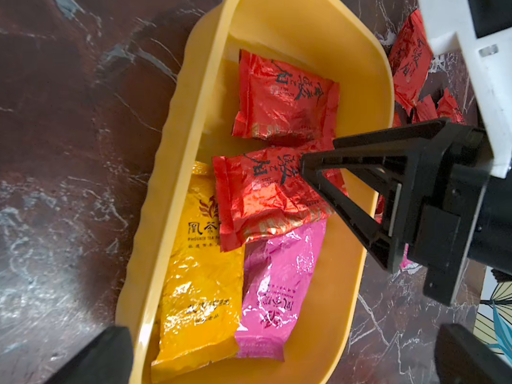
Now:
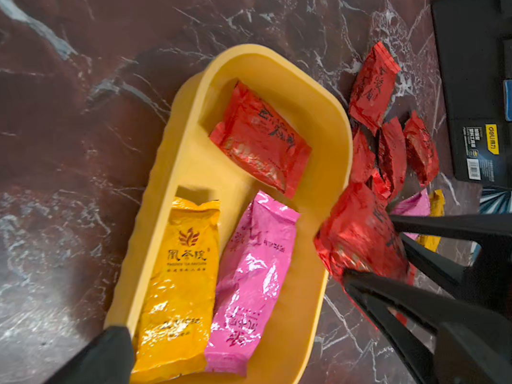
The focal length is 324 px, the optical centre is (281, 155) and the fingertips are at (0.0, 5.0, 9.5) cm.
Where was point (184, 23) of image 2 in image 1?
out of view
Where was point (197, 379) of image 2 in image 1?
[229, 366]
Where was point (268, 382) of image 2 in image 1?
[305, 366]
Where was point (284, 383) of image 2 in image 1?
[323, 367]
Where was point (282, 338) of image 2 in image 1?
[319, 318]
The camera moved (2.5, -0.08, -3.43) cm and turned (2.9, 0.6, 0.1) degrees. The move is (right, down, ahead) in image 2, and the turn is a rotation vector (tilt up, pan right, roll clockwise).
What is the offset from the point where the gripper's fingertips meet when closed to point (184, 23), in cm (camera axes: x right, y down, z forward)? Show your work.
Same point in image 1: out of view, so can't triangulate
Estimated depth ≈ 25.2 cm
Right of the camera ≈ -7.5 cm
Down from the camera ≈ -9.7 cm
From the fingertips = (right, down, depth) - fingertips = (-7.5, -9.7, 25.2) - (0.0, 5.0, 9.5) = (-7.5, -14.7, 15.7) cm
Is that point where the fingertips would close? no
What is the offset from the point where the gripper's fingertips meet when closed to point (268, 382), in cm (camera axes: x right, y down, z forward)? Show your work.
Same point in image 1: (305, 366)
Lens distortion: small
Without the rotation = (305, 366) rotated by (-2.9, -0.6, -0.1) degrees = (303, 390)
Shift in x = 303 - 268 = 35 px
Pixels from centre = 303 - 281 = 22 px
Depth = (focal length × move right - pixels from centre × move ahead) / shift = (324 × 2.5 - 22 × (-3.43)) / 35 = (810 - (-75.46)) / 35 = 885.46 / 35 = 25.3 cm
Right of the camera ≈ -1.1 cm
Down from the camera ≈ 16.6 cm
From the fingertips = (right, down, depth) - fingertips = (-1.1, 16.6, 25.3) - (0.0, 5.0, 9.5) = (-1.1, 11.6, 15.8) cm
Is that point where the fingertips would close? no
